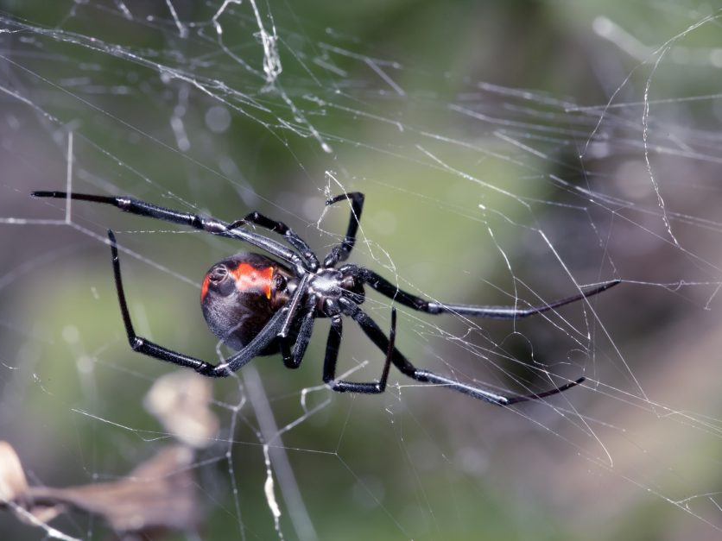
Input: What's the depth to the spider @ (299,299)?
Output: Looking through the camera, the spider @ (299,299) is about 6.0 cm away.
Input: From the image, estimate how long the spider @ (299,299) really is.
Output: The maximum extent of the spider @ (299,299) is roughly 3.8 cm.
